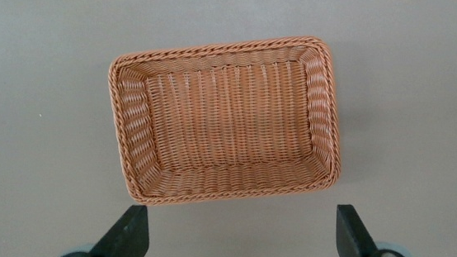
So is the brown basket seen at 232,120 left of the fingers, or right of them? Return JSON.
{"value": "left"}
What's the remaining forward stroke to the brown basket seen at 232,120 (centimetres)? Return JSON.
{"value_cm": 38.8}
